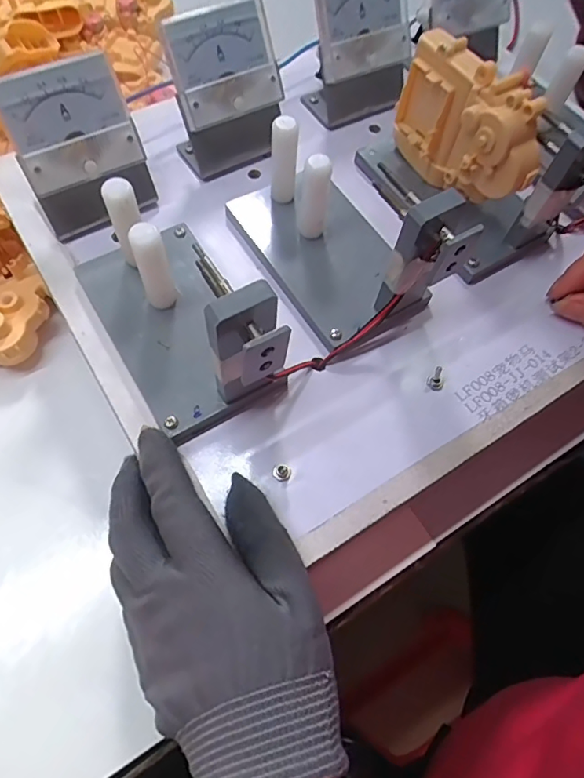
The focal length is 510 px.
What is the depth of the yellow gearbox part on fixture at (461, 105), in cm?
30.2
